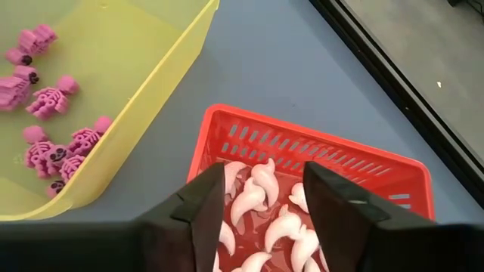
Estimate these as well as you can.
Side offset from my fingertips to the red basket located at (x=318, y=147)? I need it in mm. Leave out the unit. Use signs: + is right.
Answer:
40
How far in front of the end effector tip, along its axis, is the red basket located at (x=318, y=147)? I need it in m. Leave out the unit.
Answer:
0.054
